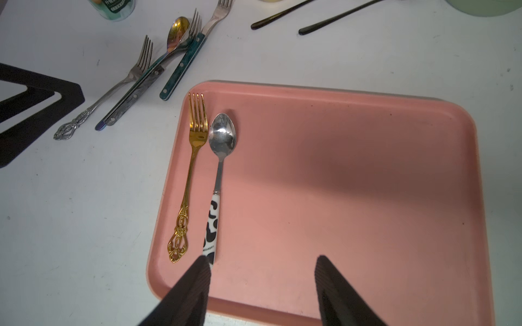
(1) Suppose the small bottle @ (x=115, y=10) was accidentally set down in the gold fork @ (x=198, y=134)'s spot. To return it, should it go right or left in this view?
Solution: left
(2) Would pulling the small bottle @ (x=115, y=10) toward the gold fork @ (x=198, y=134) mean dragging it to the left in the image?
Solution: no
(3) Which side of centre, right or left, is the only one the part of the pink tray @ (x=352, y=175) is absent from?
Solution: left
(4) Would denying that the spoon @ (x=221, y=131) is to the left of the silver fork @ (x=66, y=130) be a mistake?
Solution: no
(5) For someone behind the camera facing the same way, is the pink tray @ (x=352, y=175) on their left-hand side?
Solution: no
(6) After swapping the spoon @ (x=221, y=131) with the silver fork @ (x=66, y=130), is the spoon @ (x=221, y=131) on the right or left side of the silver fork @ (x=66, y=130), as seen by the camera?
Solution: left
